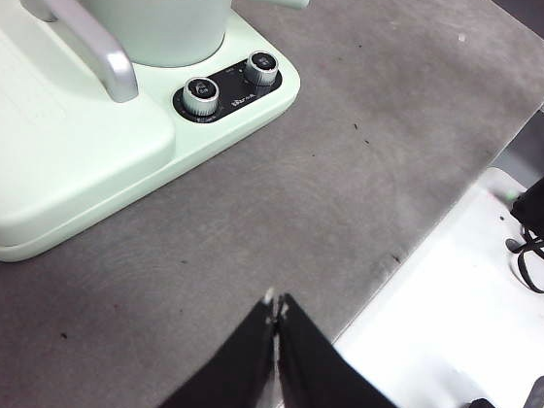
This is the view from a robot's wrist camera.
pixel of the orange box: No orange box in this image
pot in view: 1
